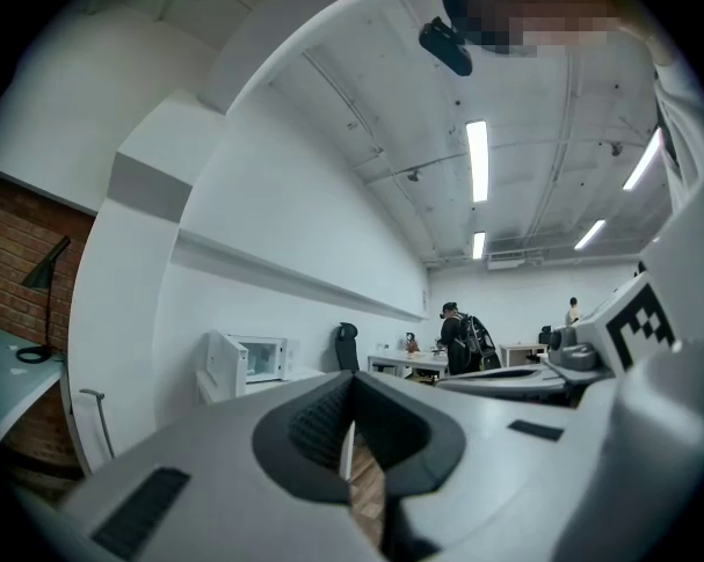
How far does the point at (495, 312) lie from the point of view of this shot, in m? Looks like 3.726 m.
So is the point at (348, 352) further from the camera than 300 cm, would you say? nope
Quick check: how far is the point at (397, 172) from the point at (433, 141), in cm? About 58.7 cm apart.
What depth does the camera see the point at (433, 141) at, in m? About 1.678 m from the camera.
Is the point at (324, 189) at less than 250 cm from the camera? yep
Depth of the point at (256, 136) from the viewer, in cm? Close to 96.5 cm.
